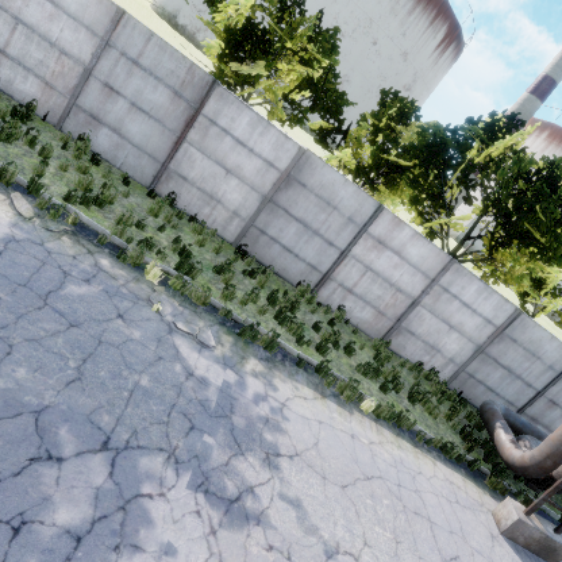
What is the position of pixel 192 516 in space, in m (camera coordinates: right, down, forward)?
(-1.07, 2.94, 5.82)

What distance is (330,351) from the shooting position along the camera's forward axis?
11195mm

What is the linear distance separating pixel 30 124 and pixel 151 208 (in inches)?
149

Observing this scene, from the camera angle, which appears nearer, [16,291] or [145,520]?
[145,520]

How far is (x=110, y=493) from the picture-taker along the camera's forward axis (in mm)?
5477

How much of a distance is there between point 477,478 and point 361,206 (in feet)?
26.2

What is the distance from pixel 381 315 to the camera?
14.0 m

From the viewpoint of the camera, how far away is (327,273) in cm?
1355

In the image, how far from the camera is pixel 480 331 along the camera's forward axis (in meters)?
13.9

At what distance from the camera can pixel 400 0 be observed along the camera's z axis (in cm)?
6346

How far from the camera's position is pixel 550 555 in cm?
974

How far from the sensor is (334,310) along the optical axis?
14072mm

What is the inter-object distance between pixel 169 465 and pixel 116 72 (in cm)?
1030

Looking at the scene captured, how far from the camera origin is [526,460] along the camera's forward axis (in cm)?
1011

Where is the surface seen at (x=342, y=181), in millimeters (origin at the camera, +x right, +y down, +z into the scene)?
(1851, -2946, 12442)

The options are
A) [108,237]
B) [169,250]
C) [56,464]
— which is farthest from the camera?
[169,250]

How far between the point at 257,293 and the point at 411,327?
19.0 ft

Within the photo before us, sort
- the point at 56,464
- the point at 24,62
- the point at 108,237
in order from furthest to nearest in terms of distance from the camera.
the point at 24,62
the point at 108,237
the point at 56,464

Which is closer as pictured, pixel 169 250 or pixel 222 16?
pixel 169 250

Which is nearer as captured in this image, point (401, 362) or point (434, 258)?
point (434, 258)

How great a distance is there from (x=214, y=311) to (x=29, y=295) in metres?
3.67

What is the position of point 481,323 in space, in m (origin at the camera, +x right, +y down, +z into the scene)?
(6.71, 1.40, 13.83)

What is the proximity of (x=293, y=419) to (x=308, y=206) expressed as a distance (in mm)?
6534
